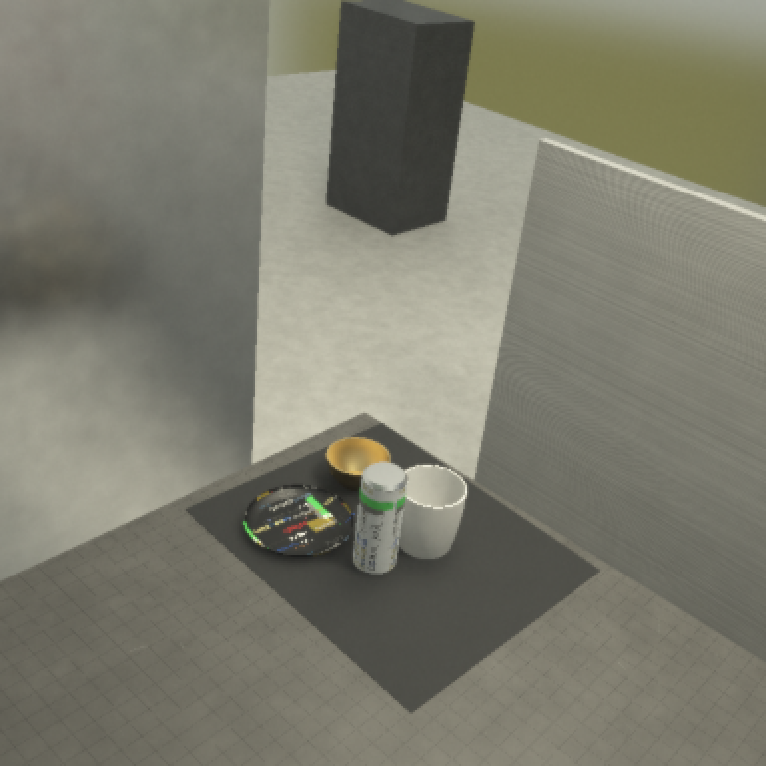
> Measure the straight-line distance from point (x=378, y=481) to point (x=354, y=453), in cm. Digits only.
23.8
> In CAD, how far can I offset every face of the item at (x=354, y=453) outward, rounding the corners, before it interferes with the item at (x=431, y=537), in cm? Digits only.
2.4
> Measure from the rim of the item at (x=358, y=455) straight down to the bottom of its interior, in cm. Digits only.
4.1
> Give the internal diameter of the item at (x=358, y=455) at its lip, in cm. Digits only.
8.1
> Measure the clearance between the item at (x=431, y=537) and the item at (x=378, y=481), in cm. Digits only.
1.0
